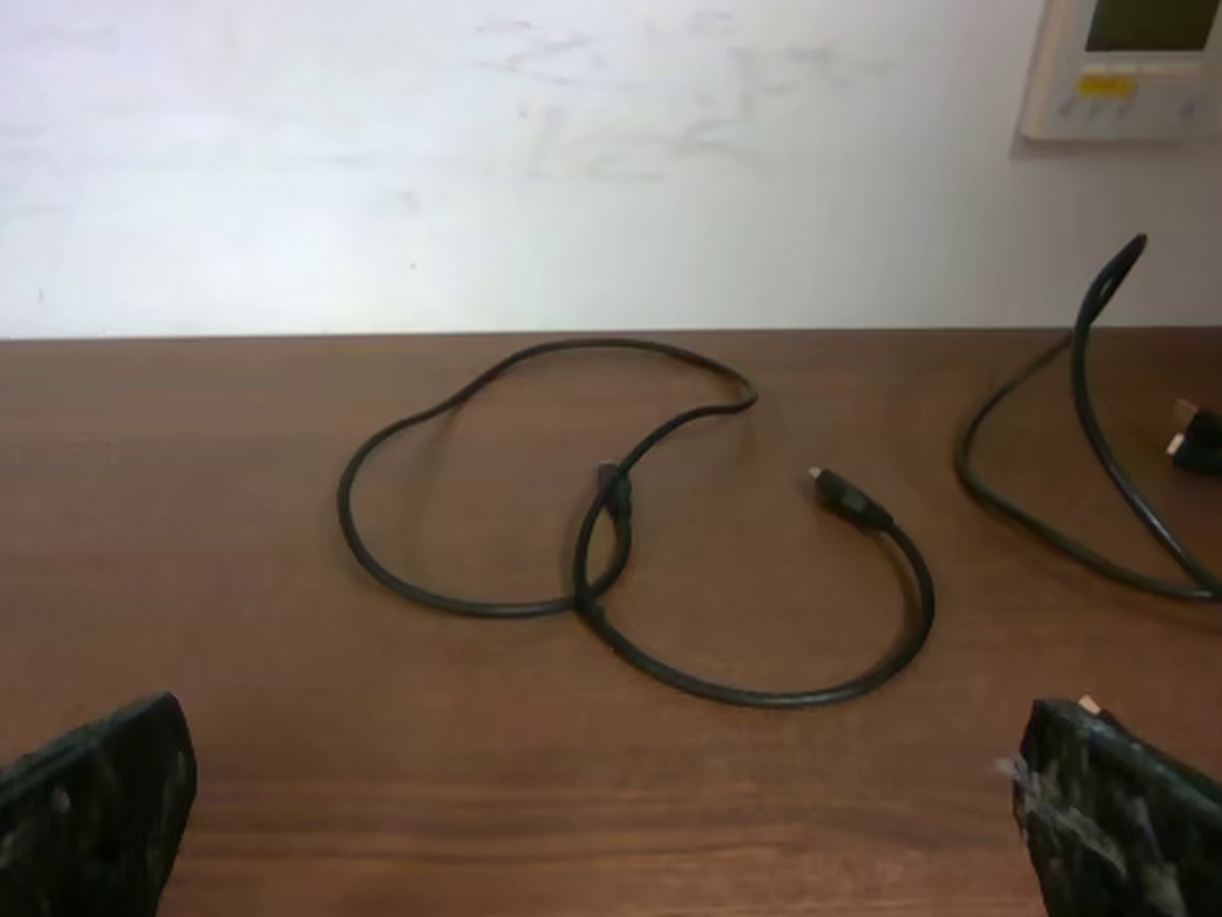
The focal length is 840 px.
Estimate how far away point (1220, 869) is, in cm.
6.5
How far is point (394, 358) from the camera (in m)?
0.581
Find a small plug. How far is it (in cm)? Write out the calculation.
Pixel: (847, 501)
Endpoints: (809, 472), (881, 526)
Size in pixels = sqrt((881 - 809)^2 + (526 - 472)^2) = 90 px
Physical size ≈ 4.7 cm
Distance from the camera = focal length * physical size / size in pixels = 840 * 4.7 / 90 = 43.9 cm
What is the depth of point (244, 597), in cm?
36.8
